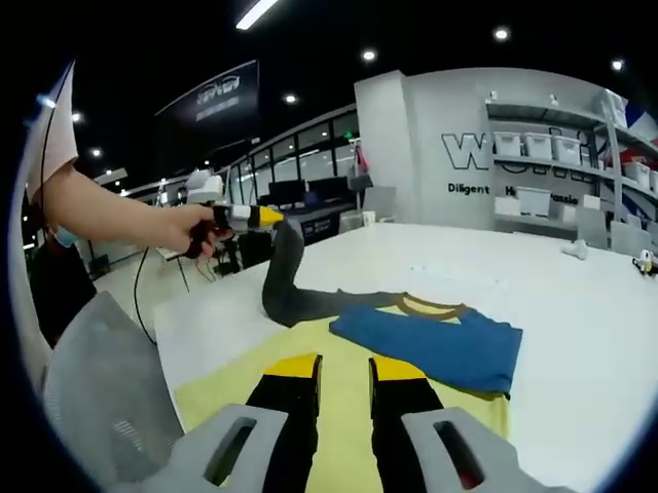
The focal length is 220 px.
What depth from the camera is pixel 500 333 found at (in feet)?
0.844

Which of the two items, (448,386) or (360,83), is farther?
(360,83)

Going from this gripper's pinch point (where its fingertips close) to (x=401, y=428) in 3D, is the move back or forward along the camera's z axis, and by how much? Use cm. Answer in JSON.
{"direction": "back", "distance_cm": 7.6}

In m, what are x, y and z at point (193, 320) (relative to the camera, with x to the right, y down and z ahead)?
(-0.330, 0.142, 0.392)

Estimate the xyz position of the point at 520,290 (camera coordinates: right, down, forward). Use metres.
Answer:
(0.404, 0.074, 0.364)

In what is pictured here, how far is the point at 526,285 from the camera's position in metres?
0.378

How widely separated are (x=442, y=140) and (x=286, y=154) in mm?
3690

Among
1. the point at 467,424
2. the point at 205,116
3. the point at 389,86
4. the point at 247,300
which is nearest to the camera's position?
the point at 467,424

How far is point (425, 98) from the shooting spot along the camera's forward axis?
2088 millimetres

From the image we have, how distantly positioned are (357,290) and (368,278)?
0.205ft

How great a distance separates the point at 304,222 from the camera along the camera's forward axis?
2375 mm

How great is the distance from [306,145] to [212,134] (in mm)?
4126

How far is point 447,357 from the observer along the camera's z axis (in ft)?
0.808

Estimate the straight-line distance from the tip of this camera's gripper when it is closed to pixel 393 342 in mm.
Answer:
196

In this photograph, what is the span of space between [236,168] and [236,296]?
699.2 cm

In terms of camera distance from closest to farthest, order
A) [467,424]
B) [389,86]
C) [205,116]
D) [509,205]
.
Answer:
1. [467,424]
2. [205,116]
3. [509,205]
4. [389,86]

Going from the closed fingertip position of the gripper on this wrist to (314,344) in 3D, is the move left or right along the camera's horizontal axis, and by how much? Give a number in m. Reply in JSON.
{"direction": "left", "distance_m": 0.053}

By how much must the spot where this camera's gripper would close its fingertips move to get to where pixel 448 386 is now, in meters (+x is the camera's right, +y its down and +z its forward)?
(0.117, 0.099, 0.076)

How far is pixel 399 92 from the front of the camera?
2061 millimetres

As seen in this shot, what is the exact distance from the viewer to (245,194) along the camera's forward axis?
6163mm

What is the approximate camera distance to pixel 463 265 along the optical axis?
541 millimetres

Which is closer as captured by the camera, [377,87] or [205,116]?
[205,116]

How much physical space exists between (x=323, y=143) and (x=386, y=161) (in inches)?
79.10

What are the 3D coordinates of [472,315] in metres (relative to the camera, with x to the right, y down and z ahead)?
(0.228, 0.101, 0.321)

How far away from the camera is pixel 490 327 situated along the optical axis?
28.1cm

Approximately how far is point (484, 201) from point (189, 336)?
2792mm

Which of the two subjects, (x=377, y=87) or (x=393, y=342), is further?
(x=377, y=87)
